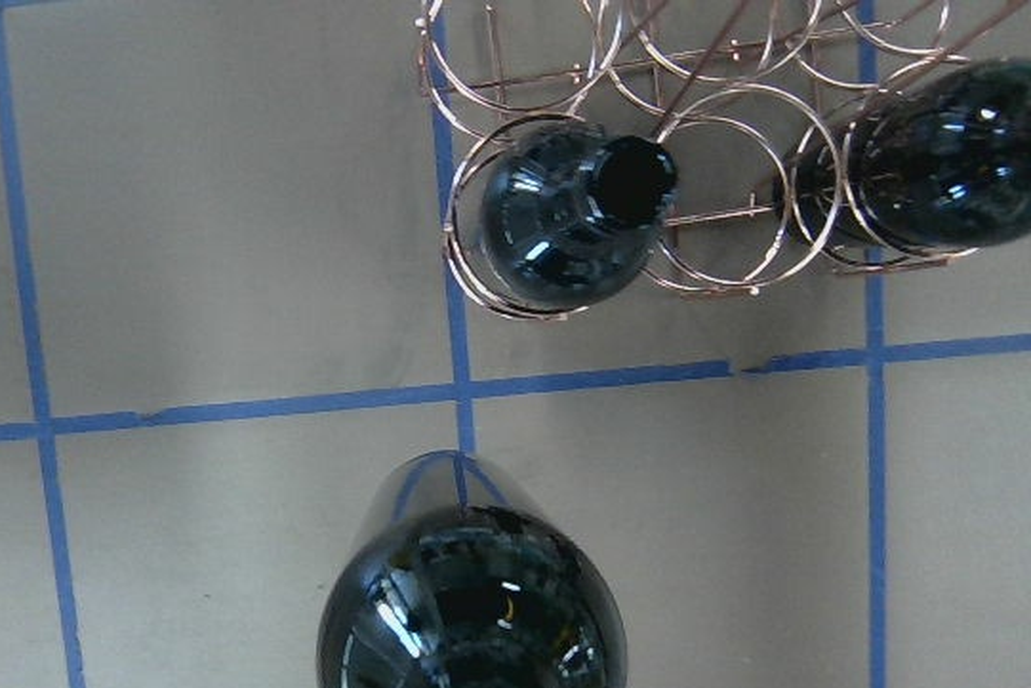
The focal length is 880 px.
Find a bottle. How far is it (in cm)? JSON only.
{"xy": [576, 204], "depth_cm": 25.7}
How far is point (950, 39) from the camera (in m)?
0.485
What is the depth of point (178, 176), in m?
0.496
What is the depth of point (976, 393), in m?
0.510
